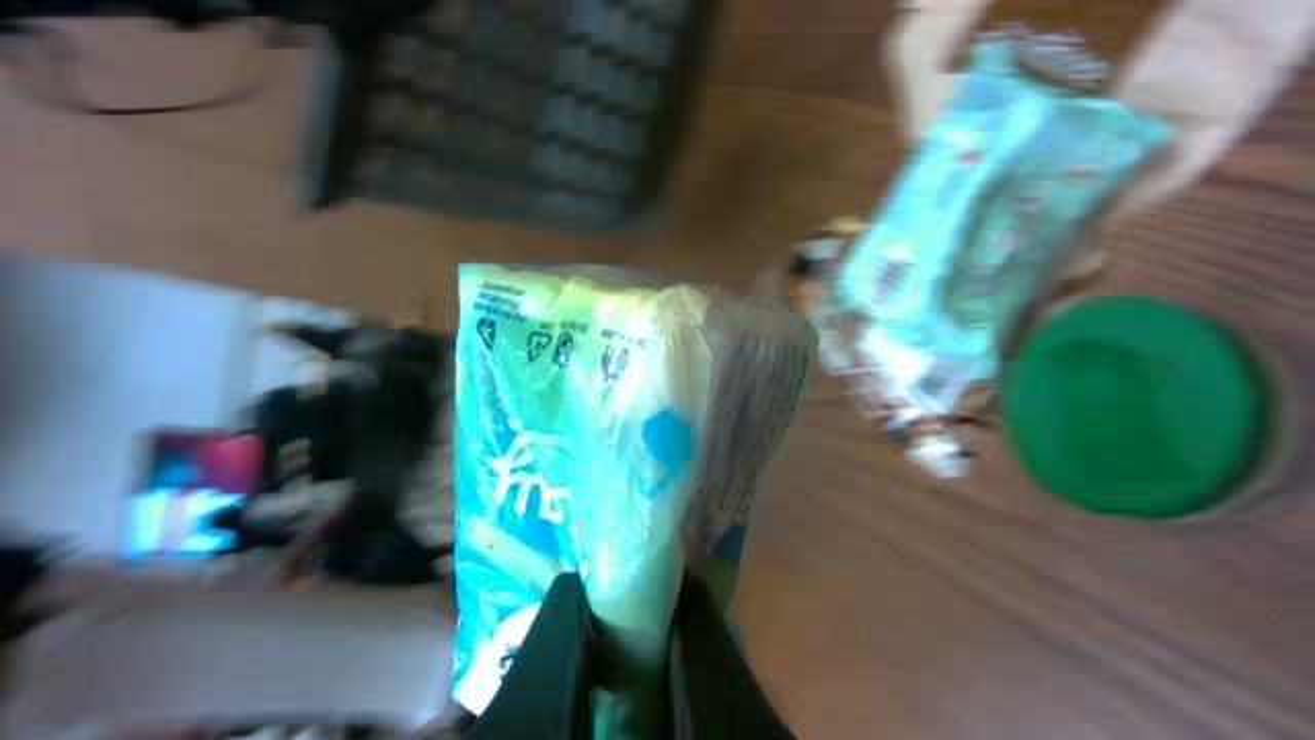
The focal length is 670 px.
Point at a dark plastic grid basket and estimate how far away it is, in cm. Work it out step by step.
Location: (500, 114)
Edges: (313, 115), (685, 115)
Apparent size = 685 - 313 = 372 px
True size ~ 28.8 cm
Depth = focal length * true size / apparent size = 670 * 28.8 / 372 = 51.9 cm
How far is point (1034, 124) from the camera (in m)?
0.248
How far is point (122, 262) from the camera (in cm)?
70.0
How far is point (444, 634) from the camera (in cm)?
36.7
